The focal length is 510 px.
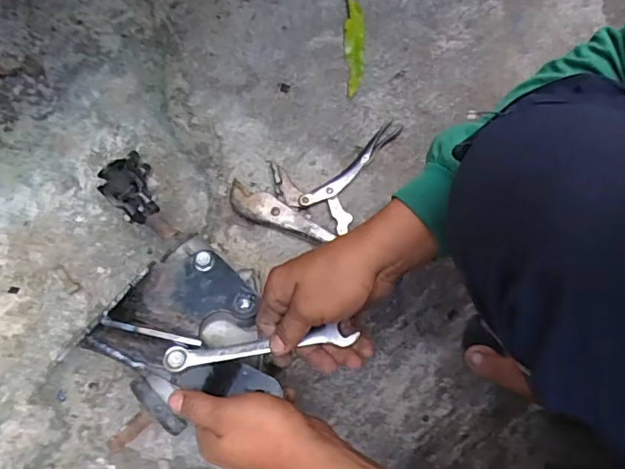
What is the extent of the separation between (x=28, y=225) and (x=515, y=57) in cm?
63.4

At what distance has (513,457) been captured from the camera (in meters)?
0.56

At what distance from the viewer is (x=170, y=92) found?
657mm

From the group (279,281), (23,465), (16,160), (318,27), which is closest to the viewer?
(279,281)

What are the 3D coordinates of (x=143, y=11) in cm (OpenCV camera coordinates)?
(-22.1, -29.3, 68.4)

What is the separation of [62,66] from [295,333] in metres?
0.47

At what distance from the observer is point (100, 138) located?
2.019ft

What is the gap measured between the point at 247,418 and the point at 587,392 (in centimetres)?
22.8

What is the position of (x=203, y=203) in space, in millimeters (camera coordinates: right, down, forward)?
(-128, -36, 613)

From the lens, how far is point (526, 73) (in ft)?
2.18

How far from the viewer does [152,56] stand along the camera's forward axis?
65.7cm

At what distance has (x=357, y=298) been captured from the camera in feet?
1.26

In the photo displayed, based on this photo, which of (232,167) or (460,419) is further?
(232,167)

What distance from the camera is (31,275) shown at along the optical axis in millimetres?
583

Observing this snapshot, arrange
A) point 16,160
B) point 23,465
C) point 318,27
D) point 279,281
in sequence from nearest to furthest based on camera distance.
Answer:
point 279,281 → point 23,465 → point 16,160 → point 318,27

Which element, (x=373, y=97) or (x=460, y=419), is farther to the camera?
(x=373, y=97)

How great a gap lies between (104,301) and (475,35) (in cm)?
57.3

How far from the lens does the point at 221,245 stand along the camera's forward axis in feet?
1.97

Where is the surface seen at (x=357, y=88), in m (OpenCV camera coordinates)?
(0.057, -0.185, 0.651)

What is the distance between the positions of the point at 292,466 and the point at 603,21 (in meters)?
0.69

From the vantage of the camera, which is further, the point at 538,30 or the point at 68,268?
the point at 538,30

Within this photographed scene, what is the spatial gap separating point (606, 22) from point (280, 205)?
20.22 inches

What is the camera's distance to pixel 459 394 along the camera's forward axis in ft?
1.86
